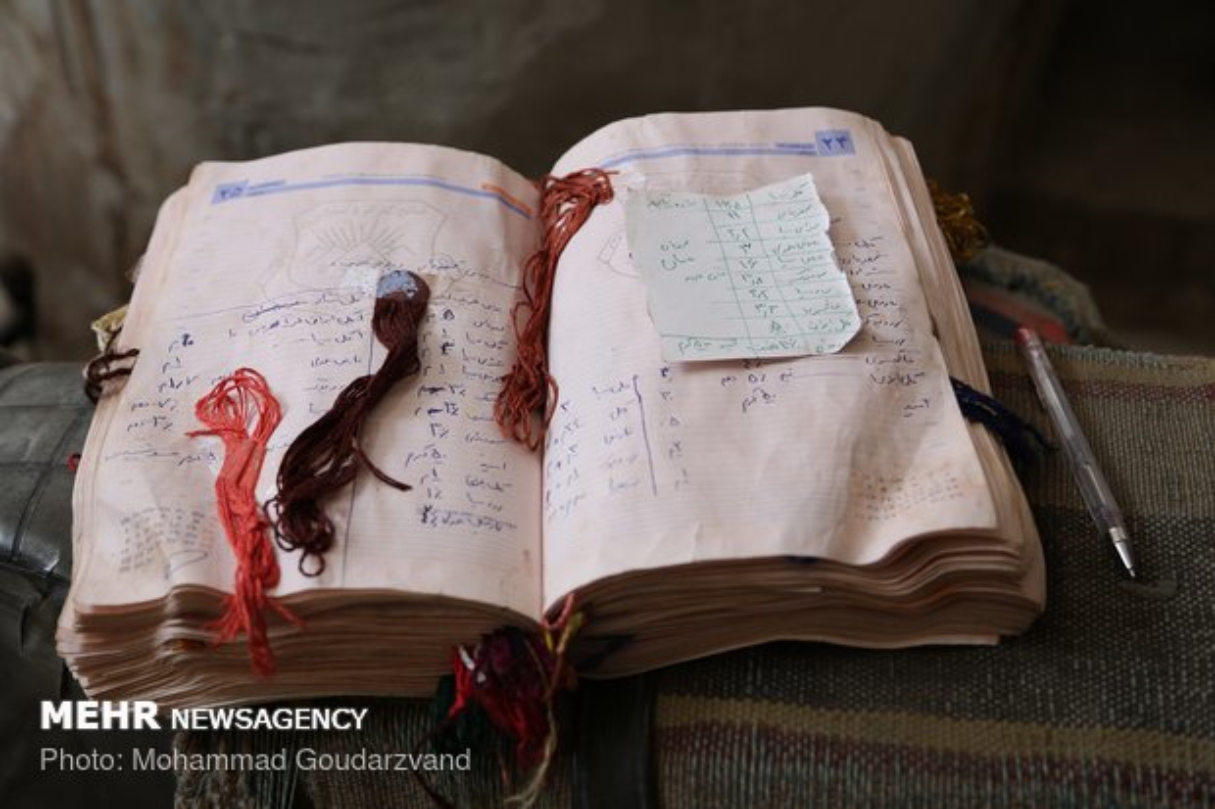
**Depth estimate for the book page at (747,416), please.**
~709 mm.

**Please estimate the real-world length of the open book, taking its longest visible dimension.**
~344 mm.

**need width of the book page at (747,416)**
~176 mm.

